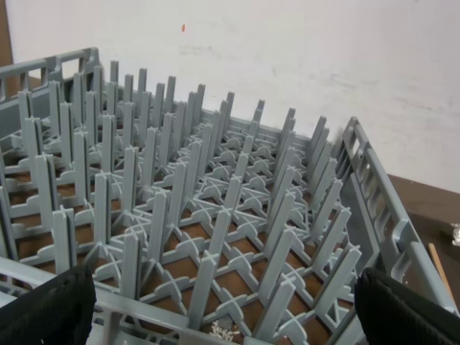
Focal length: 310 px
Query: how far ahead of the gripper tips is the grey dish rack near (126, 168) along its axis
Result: approx. 0.211 meters
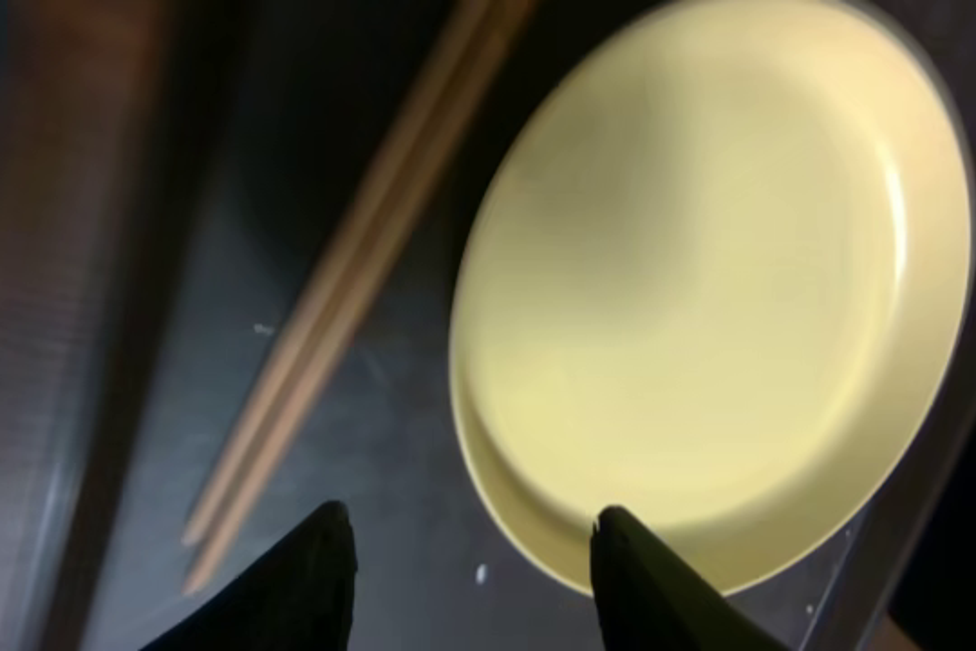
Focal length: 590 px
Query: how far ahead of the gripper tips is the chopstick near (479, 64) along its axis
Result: approx. 0.095 meters
